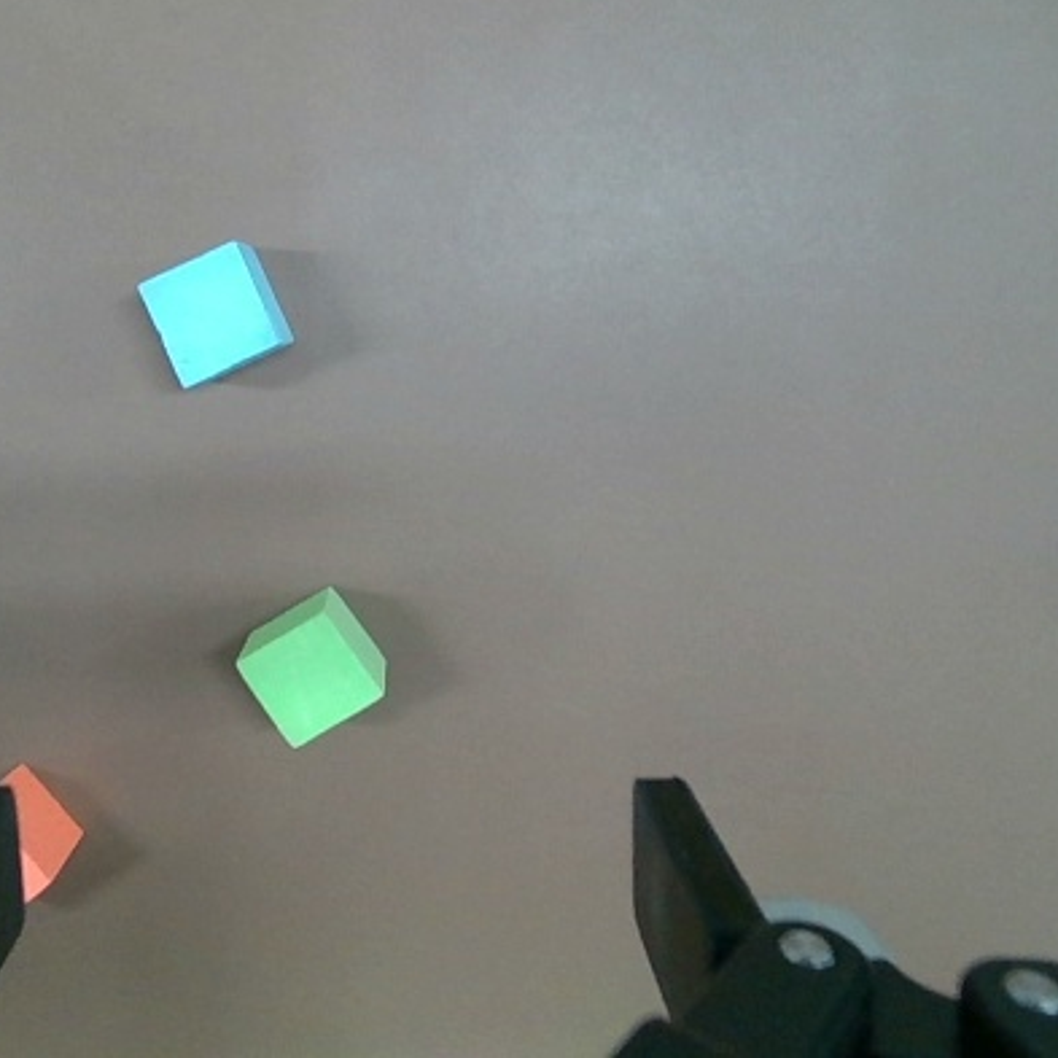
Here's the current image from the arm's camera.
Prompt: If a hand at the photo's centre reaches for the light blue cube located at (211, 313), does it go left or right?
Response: Left.

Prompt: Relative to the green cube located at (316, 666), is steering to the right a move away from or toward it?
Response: Away from.

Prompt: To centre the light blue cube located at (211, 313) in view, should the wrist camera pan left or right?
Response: Left.

